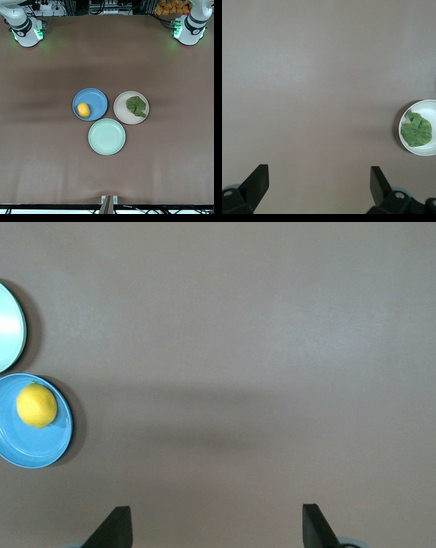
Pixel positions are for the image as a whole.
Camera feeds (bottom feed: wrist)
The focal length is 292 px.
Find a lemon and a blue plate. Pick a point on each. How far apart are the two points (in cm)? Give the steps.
Lemon: pixel (37, 405), depth ≈ 54.6 cm
Blue plate: pixel (51, 444), depth ≈ 60.2 cm
Gap in the image plane ≈ 8.3 cm
Depth gap = 60.2 − 54.6 = 5.6 cm
Distance = √(gap in the image plane² + depth gap²) = √(8.3² + 5.6²) = 10.0 cm
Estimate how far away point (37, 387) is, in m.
0.558
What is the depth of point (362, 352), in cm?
51.3
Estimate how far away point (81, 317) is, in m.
0.567
